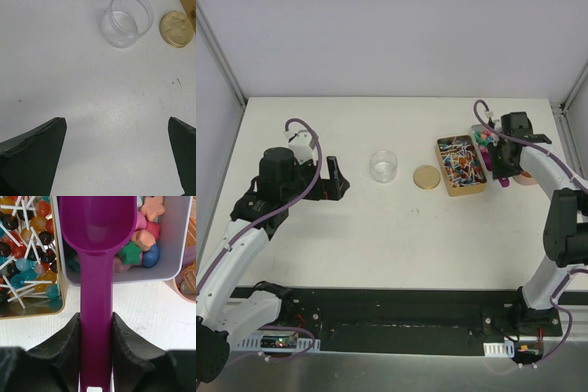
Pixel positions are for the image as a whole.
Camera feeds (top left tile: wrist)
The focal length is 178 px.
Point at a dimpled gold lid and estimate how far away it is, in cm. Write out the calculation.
Pixel: (176, 28)
Opposite edges: (163, 16), (189, 42)
Size in the image = √((189 − 163)² + (42 − 16)²) = 37 px
Real size ≈ 8.2 cm
Distance = focal length × real size / size in the image = 178 × 8.2 / 37 = 39.4 cm
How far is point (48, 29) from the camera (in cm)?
31.7
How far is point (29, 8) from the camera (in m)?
0.311
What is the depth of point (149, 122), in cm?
35.9
